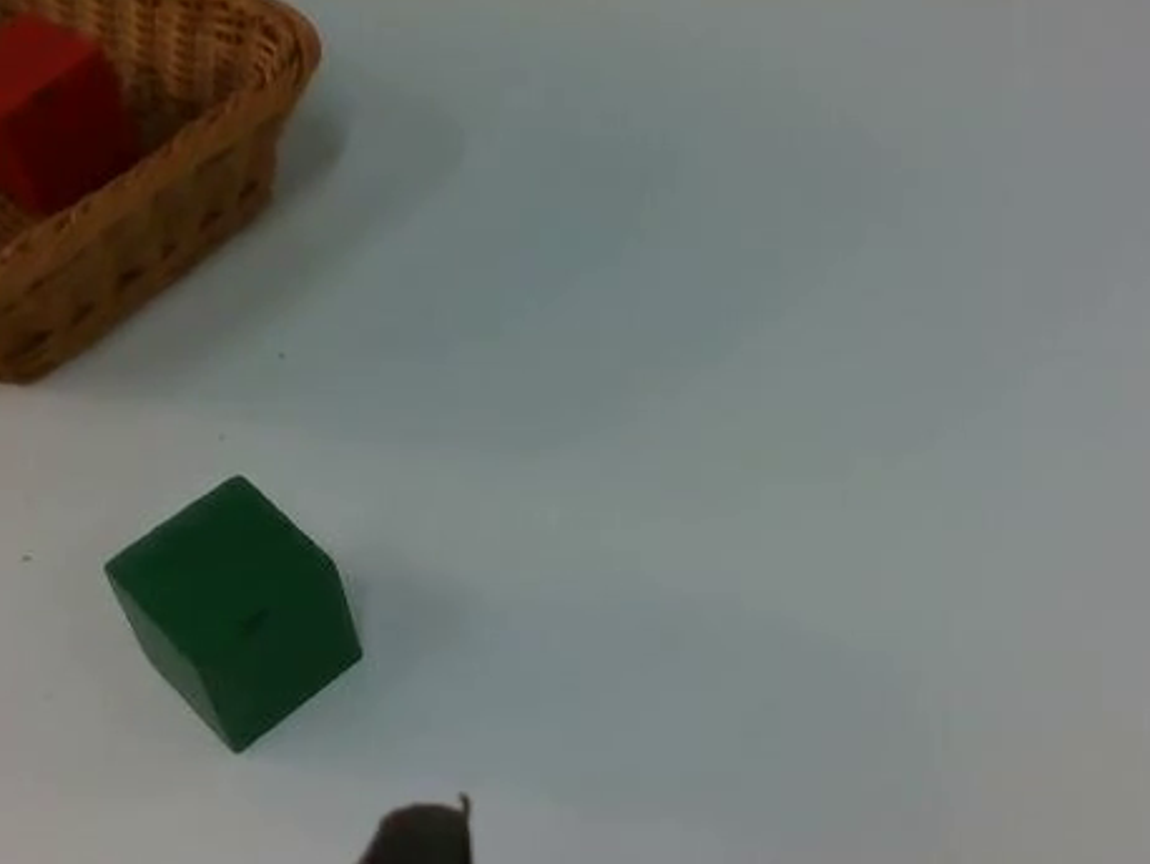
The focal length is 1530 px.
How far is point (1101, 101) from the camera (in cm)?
61.4
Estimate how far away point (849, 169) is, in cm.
59.9
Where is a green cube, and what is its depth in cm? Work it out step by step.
Location: (237, 606)
Edges: (172, 518), (308, 699)
Size in pixels = sqrt((308 - 172)^2 + (699 - 518)^2) = 226 px
True size ≈ 6.7 cm
Distance from the camera = focal length * true size / size in pixels = 1530 * 6.7 / 226 = 45.4 cm
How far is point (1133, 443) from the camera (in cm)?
50.0
